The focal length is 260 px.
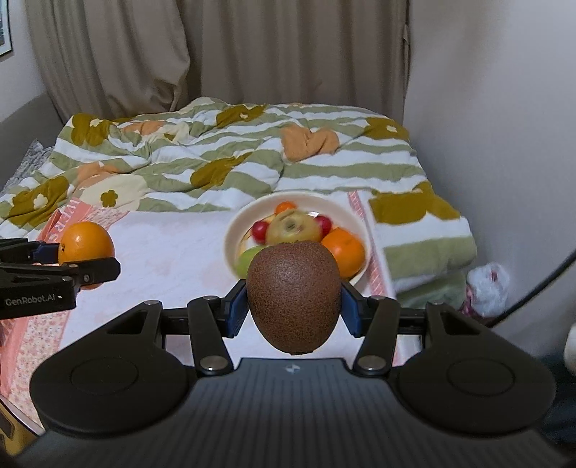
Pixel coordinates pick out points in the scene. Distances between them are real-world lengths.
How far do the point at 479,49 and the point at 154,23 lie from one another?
1.36 meters

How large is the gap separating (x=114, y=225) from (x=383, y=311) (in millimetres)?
502

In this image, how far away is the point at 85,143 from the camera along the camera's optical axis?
2.952 ft

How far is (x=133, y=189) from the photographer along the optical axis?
0.77 meters

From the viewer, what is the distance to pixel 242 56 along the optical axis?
119.7cm

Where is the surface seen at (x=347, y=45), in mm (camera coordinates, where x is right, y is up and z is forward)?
(287, 901, 1149)

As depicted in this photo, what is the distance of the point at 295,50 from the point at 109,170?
1.02 meters

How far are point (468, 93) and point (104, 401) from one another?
101.3cm

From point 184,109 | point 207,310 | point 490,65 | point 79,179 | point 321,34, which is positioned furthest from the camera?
point 184,109

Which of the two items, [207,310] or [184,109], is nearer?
[207,310]

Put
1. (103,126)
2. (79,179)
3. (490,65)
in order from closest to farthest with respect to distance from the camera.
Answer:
(490,65)
(79,179)
(103,126)

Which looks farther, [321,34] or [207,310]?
[321,34]

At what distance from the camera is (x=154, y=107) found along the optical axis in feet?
4.12

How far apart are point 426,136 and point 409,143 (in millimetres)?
186

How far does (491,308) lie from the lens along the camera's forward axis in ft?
1.85

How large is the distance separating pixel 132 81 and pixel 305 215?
1370 mm

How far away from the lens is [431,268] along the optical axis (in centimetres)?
50.9

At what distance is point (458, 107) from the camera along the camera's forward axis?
0.76 metres

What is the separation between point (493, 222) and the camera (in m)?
0.65

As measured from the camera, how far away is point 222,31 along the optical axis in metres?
1.06

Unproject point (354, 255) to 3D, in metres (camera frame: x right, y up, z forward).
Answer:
(0.073, -0.039, 0.303)

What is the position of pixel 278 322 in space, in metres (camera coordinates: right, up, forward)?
(-0.006, -0.045, 0.114)

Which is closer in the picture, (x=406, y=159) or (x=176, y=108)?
(x=406, y=159)
